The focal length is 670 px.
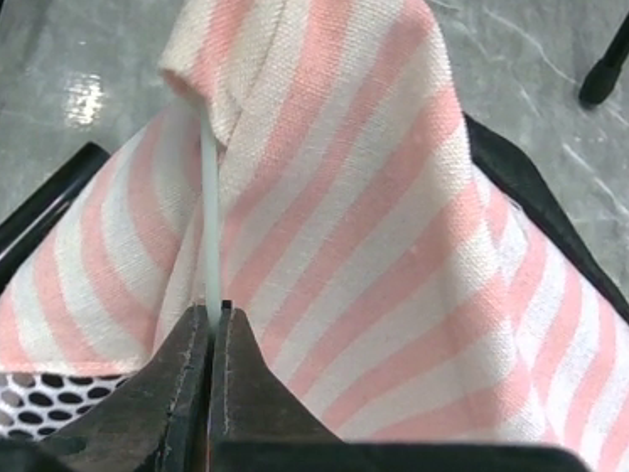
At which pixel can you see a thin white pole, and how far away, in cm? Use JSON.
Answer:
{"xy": [208, 206], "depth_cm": 13.2}

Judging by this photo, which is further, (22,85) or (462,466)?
(22,85)

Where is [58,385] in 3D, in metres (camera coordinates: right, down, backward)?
(-0.065, 0.038, -0.162)

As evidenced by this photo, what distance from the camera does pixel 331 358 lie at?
6.63 inches

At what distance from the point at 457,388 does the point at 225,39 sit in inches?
3.63

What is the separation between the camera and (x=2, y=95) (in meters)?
0.379

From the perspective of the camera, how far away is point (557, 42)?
0.462m

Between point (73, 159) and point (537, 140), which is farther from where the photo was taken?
point (537, 140)

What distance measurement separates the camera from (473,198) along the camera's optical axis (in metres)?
0.140

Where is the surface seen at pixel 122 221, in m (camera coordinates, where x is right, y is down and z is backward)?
(-0.046, -0.003, -0.153)

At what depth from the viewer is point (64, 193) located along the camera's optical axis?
34.3cm

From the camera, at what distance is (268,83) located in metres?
0.125

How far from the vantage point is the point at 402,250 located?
0.149m

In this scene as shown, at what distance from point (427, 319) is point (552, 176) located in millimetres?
316

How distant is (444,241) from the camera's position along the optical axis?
0.467ft

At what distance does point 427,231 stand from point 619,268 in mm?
333

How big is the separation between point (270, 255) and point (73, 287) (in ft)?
0.164

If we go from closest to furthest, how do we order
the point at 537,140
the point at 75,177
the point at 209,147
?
1. the point at 209,147
2. the point at 75,177
3. the point at 537,140
